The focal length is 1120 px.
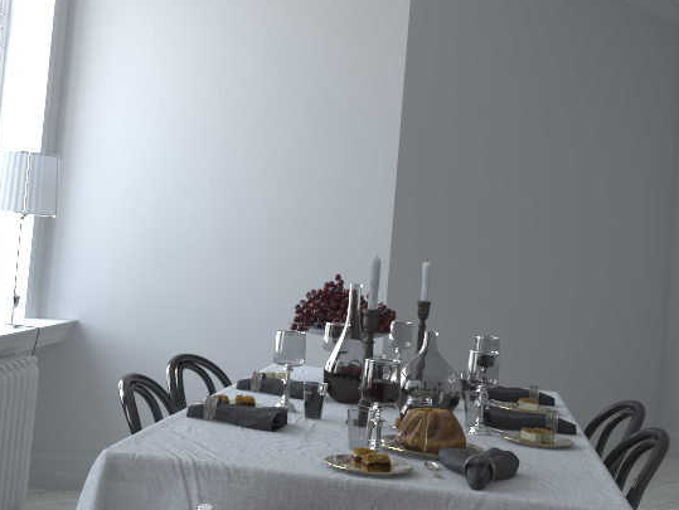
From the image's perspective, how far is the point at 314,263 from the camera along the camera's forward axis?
578cm

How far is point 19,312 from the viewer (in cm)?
533

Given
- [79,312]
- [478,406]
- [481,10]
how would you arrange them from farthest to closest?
[481,10] > [79,312] > [478,406]

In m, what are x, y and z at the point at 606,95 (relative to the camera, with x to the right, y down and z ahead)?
(1.80, -1.08, 7.58)

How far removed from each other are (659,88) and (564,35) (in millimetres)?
1414

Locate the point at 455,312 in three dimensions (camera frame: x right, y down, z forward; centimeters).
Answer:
(65, 32, 636)

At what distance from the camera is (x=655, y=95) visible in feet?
26.7

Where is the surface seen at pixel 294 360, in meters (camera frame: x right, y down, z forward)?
(-0.12, 0.28, 3.02)

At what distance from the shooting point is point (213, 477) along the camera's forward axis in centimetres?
223

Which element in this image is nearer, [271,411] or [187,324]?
[271,411]

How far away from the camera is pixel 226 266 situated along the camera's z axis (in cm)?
569

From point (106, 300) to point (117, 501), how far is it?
338cm

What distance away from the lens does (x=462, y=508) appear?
218cm

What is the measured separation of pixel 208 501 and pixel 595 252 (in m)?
5.73

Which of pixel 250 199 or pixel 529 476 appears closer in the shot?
pixel 529 476

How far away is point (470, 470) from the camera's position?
2.26 metres

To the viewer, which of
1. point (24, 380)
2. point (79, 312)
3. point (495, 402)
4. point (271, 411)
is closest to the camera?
point (271, 411)

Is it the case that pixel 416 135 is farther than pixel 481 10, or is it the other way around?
pixel 481 10

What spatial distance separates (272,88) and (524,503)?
12.6ft

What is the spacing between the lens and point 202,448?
94.0 inches

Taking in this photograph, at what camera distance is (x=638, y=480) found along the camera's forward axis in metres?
2.67

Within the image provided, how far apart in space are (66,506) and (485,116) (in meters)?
3.15

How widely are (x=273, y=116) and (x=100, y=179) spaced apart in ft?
3.09
